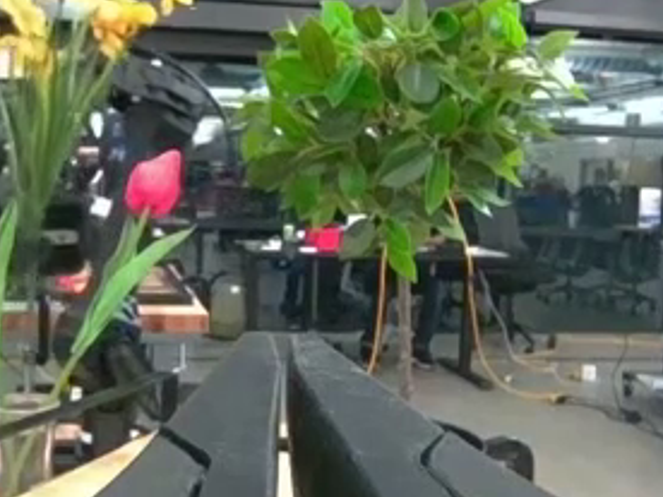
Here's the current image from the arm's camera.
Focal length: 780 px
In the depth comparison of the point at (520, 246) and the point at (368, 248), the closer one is the point at (368, 248).
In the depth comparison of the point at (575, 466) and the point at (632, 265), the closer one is the point at (575, 466).
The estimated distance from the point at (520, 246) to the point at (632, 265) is 0.85 m.
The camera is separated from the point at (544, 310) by 5.39 m.
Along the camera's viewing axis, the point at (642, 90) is 5.54 m out.
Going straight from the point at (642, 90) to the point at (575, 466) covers 3.10 m.
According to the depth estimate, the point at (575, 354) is 5.23 m from the camera.
